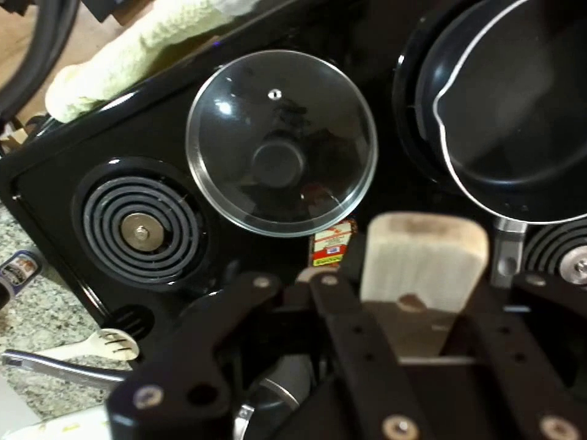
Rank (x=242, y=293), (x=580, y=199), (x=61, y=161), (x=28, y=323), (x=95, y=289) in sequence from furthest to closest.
(x=28, y=323) → (x=95, y=289) → (x=61, y=161) → (x=580, y=199) → (x=242, y=293)

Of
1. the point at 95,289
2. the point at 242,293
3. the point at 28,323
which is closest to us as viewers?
the point at 242,293

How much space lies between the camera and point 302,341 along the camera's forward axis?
9.5 centimetres

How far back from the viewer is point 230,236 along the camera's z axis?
0.568m

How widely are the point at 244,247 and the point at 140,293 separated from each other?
0.555 feet

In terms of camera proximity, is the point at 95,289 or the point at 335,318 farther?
the point at 95,289

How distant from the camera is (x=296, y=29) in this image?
46.6cm

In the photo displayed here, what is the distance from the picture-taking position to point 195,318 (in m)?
0.108

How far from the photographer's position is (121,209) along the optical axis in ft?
1.812

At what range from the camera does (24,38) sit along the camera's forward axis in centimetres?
146.3

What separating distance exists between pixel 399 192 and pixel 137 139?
0.315 m

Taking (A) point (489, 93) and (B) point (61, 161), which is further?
(B) point (61, 161)

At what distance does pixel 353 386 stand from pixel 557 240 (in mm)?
524

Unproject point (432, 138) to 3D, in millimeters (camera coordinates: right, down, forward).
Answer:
(136, -80, 438)

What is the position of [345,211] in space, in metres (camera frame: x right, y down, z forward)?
(0.059, -0.009, 0.503)

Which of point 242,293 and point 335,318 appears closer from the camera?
point 335,318

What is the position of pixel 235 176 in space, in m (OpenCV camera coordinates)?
(-0.065, -0.049, 0.502)

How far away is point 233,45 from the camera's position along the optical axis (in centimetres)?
47.6

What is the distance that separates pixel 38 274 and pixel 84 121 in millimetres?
279

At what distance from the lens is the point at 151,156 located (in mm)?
532

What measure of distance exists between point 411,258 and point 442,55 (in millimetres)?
375

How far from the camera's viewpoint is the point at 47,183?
0.559 m

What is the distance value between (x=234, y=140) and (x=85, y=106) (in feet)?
0.764
